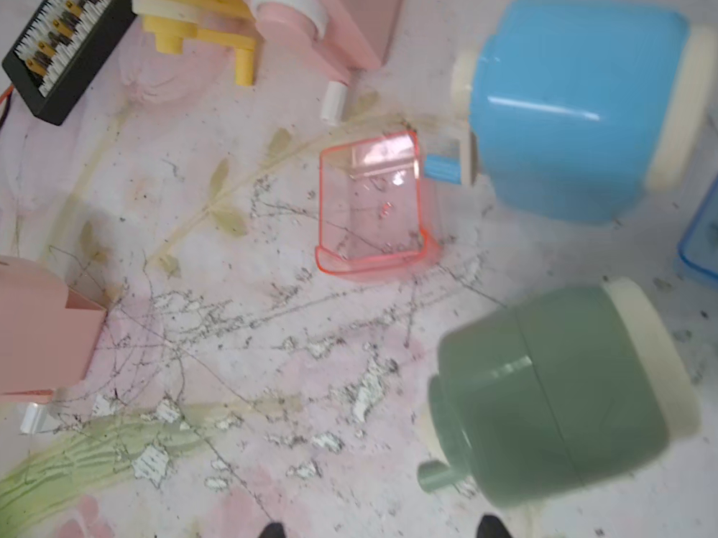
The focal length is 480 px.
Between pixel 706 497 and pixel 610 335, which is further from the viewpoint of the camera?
pixel 706 497

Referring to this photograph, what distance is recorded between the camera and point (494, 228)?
0.232m

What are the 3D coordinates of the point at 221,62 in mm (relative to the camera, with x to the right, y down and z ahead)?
(-89, -125, 316)

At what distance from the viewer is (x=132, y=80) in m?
0.346

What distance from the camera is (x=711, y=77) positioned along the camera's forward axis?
13.4cm

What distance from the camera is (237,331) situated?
0.926ft

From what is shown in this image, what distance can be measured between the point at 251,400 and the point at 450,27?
0.713 feet

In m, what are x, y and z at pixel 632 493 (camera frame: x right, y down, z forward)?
(0.112, 0.086, 0.194)

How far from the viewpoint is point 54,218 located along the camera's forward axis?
358mm

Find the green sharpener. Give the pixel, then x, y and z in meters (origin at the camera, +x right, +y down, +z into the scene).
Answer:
(549, 387), at (0.054, 0.031, 0.134)

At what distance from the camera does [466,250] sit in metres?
0.236

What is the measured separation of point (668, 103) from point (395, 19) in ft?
0.563

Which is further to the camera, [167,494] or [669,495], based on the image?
[167,494]

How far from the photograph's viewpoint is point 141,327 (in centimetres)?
31.2

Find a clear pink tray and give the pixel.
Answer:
(374, 210)

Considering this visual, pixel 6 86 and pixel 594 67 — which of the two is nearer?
pixel 594 67

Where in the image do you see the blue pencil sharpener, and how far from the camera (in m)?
(581,104), 0.145 m

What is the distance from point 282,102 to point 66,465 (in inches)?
10.20

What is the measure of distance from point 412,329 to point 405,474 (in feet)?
0.214

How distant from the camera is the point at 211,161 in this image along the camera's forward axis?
0.308 m
